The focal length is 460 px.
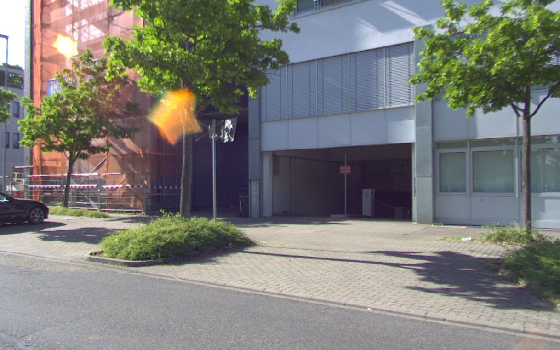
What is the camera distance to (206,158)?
27013 millimetres

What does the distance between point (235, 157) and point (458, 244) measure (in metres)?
19.8

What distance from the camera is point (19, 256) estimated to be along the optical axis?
393 inches

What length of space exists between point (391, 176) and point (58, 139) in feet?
64.8

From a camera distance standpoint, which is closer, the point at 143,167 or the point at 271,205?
the point at 271,205

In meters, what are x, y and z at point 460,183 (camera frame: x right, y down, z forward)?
(6.06, 0.27, 16.36)

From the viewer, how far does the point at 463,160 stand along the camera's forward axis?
16346 mm

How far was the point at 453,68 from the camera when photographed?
1109cm

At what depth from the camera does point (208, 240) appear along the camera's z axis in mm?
10213

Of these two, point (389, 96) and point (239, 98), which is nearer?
point (239, 98)

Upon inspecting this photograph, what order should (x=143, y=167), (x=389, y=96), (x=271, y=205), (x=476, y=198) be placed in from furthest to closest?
(x=143, y=167)
(x=271, y=205)
(x=389, y=96)
(x=476, y=198)

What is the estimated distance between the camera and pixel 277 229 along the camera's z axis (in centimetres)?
1493

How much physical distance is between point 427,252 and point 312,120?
9.31 m

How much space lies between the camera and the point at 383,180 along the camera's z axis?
1184 inches

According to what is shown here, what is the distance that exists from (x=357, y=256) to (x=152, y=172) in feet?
48.3

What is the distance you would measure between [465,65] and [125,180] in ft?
53.9

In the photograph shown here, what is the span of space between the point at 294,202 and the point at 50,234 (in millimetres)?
11791

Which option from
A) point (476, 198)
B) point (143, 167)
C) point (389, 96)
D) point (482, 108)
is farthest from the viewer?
point (143, 167)

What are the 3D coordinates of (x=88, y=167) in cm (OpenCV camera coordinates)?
(-1110, -42, 2561)

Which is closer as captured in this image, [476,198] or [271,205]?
[476,198]

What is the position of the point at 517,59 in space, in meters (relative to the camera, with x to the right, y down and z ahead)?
(4.86, -2.33, 10.10)

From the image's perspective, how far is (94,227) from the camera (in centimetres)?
1644

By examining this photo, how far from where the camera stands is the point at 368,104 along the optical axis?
1741 cm
